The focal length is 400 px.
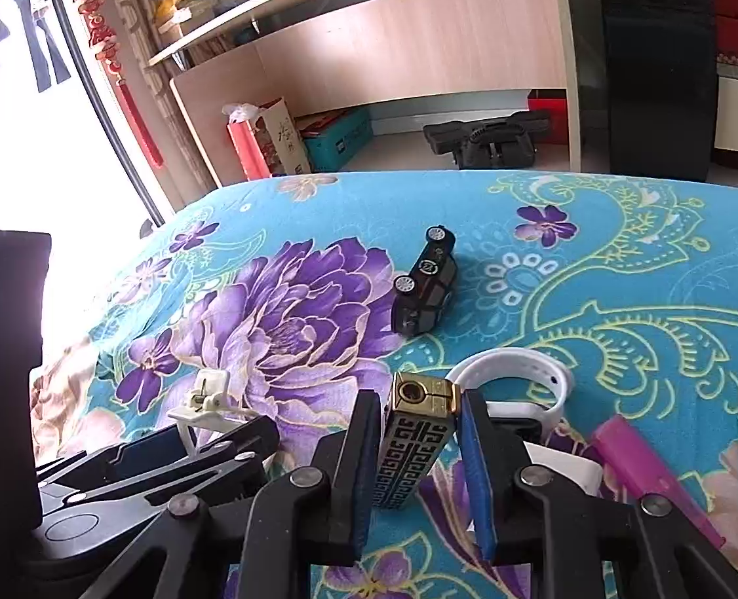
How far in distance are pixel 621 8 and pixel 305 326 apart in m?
1.083

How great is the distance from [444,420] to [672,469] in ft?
0.384

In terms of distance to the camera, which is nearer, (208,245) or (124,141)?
(208,245)

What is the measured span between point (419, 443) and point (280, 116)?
55.86 inches

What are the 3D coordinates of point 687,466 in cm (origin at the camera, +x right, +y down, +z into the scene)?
(13.6, 7.4, 12.2)

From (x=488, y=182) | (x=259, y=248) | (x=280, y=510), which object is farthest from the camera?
(x=259, y=248)

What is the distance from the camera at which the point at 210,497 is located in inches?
4.00

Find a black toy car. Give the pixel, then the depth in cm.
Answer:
(427,287), 21.8 cm

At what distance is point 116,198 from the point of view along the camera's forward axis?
1493mm

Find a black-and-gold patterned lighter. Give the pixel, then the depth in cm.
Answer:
(413, 438), 11.5 cm

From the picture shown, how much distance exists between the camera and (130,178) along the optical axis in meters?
1.375

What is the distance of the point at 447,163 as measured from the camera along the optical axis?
1.286 metres

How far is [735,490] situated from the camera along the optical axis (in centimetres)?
10.2

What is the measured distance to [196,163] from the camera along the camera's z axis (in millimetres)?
1396

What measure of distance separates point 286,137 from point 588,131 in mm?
1063

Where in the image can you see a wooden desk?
(417, 25)

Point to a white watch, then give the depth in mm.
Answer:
(515, 379), 188 mm

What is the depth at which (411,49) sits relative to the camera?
1.187 meters

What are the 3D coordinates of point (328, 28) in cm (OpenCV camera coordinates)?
(-18.0, -99.9, 123.9)

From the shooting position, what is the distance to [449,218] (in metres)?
0.295

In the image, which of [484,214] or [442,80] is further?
[442,80]
